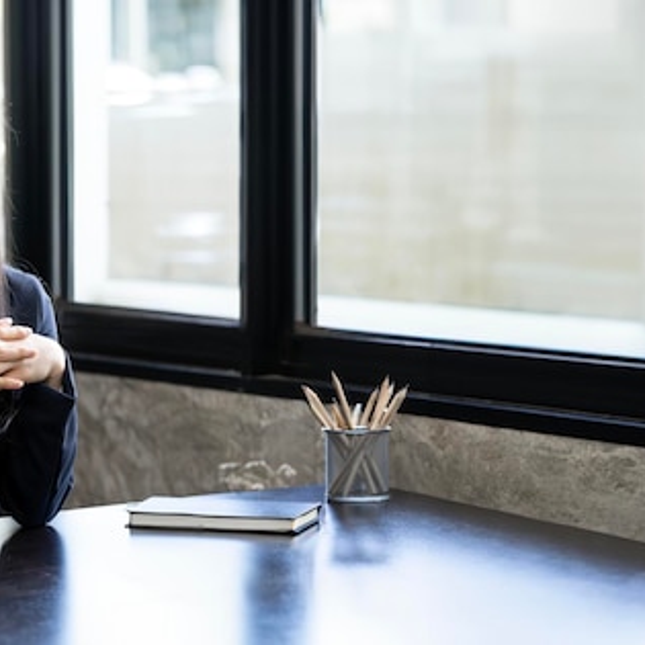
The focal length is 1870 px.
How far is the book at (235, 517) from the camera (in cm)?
227.0
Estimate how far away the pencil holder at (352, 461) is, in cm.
245.5
